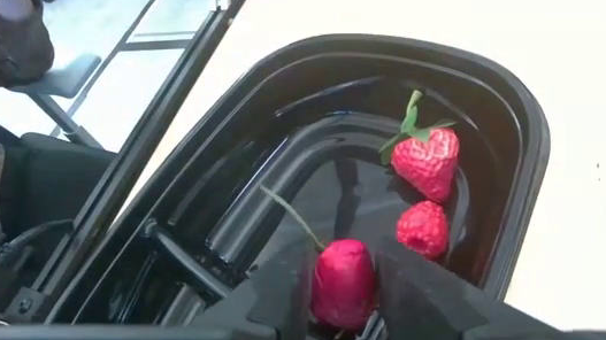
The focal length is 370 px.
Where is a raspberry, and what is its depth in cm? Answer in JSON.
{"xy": [423, 228], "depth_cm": 17.0}
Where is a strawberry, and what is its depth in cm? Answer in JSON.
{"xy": [427, 161], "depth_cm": 18.0}
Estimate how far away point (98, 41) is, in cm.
203.7
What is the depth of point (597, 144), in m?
0.180
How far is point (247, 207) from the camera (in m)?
0.213
